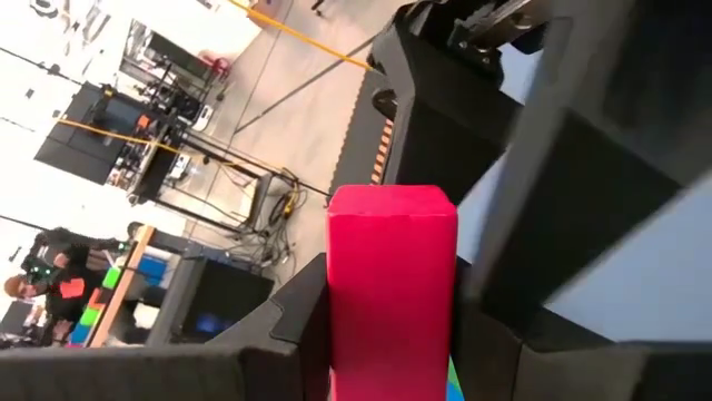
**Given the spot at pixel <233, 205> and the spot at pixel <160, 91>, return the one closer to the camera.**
The spot at pixel <233, 205>

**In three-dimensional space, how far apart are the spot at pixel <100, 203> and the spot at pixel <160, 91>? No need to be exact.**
Around 1.9 meters

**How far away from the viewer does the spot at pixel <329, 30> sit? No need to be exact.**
Around 3.9 meters

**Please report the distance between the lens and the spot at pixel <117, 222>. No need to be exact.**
Around 3.5 meters

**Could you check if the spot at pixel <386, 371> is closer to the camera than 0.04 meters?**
No

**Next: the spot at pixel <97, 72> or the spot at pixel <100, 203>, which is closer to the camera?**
The spot at pixel <100, 203>

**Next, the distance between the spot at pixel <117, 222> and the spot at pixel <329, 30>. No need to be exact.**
Around 2.9 meters

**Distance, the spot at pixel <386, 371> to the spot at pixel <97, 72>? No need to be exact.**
Around 5.4 meters

